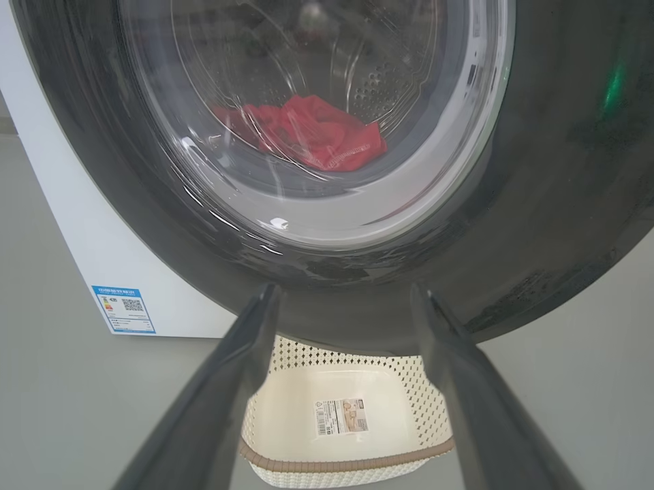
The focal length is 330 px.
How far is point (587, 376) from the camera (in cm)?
65.7
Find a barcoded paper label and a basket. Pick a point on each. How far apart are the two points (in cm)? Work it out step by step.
Barcoded paper label: at (340, 416), depth: about 52.9 cm
Basket: at (313, 446), depth: about 48.7 cm
Difference in the image plane: about 4.8 cm
Depth difference = 52.9 - 48.7 = 4.2 cm
Straight-line distance = sqrt(difference in the image plane^2 + depth difference^2) = sqrt(4.8^2 + 4.2^2) = 6.4 cm
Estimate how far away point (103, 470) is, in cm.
42.4
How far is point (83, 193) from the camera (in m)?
0.384
